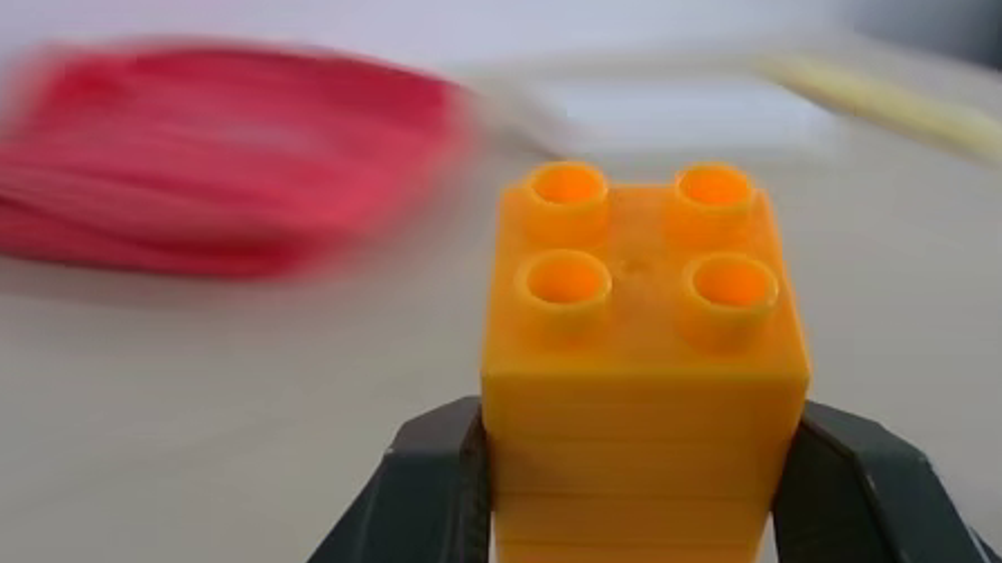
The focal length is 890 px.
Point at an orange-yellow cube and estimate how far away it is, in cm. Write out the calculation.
Position in the image: (644, 351)
Endpoints: (482, 370), (807, 375)
Apparent span = sqrt((807 - 482)^2 + (375 - 370)^2) = 325 px
Physical span: about 3.1 cm
Distance = focal length * physical span / apparent span = 890 * 3.1 / 325 = 8.5 cm
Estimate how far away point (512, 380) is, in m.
0.085
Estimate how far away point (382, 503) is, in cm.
7.3
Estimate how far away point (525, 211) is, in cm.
9.8
